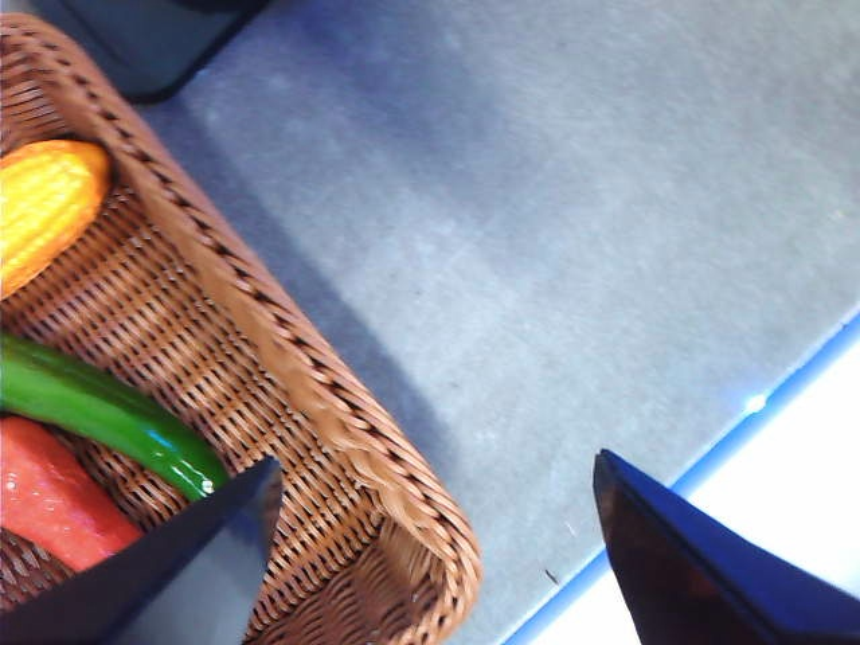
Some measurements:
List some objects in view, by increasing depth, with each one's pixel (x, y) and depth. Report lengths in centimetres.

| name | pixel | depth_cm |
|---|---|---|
| yellow corn cob | [50, 191] | 24.9 |
| red pepper | [47, 497] | 25.5 |
| black plastic object | [148, 50] | 28.1 |
| brown wicker basket | [159, 293] | 28.2 |

